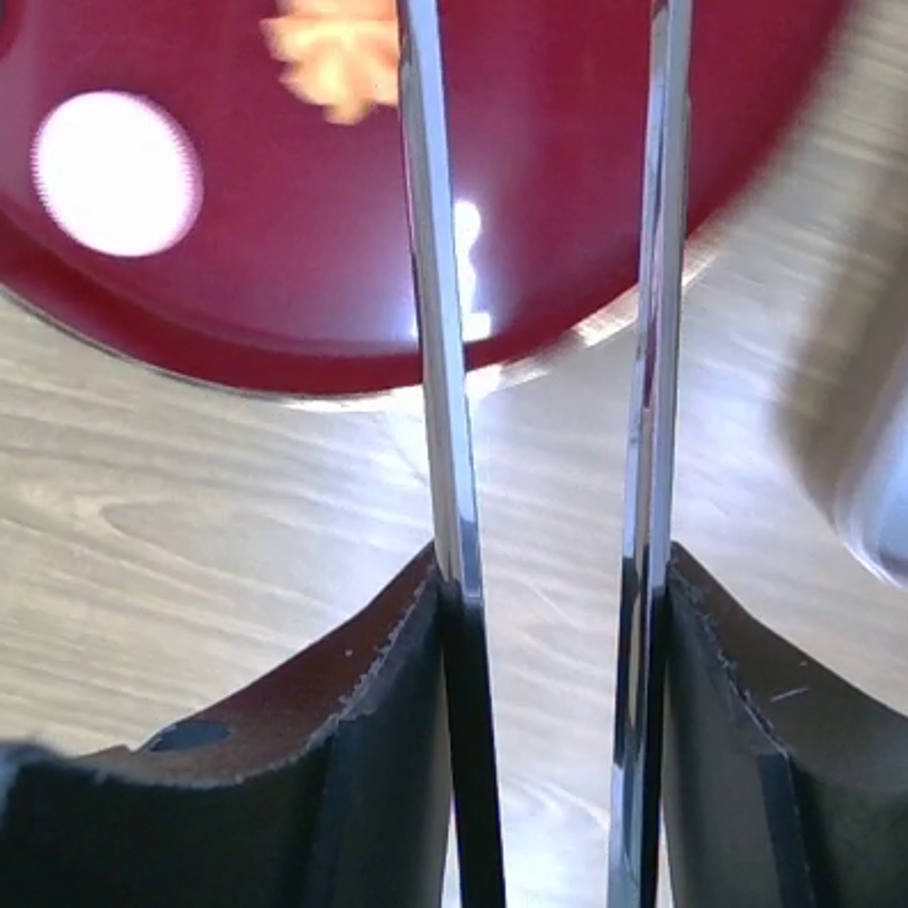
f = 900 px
[INFO] the pink round cookie at pixel (x=117, y=174) grasp width (m): 0.050
[INFO] 3D dist the orange flower-shaped cookie at pixel (x=337, y=33) to the red plate at pixel (x=280, y=296) (m): 0.078
[INFO] the pink round cookie at pixel (x=117, y=174) distance from lens (m): 0.266
